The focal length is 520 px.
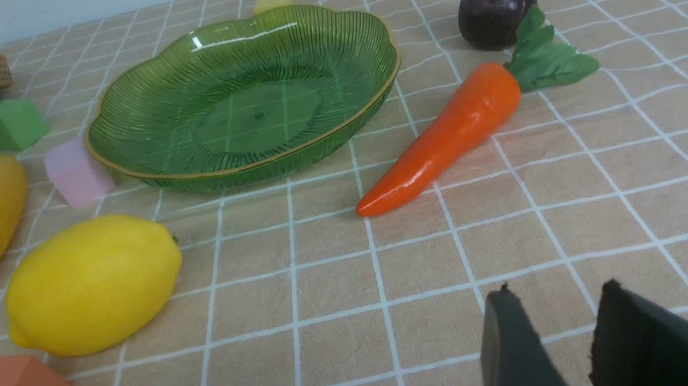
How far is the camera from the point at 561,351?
0.231 m

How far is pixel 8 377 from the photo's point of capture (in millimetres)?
244

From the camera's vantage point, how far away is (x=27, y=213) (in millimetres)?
409

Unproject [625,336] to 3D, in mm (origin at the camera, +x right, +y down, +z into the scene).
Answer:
(51, 26, 93)

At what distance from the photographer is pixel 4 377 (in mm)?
245

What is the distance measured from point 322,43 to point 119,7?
15.69 inches

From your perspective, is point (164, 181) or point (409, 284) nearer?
point (409, 284)

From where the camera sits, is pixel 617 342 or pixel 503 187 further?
pixel 503 187

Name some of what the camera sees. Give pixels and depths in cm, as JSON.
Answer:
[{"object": "lemon", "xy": [92, 280], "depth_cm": 25.5}]

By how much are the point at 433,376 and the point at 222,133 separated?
0.918 ft

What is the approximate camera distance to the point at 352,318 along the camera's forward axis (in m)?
0.270

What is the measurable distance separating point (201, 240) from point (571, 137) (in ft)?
0.822

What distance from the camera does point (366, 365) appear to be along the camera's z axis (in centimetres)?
24.8

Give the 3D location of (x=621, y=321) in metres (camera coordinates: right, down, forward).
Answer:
(0.051, 0.024, 0.094)

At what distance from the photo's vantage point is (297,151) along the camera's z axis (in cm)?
32.7

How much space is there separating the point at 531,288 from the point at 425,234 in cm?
6.8

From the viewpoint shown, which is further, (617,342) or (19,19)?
(19,19)

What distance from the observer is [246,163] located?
39.5 cm
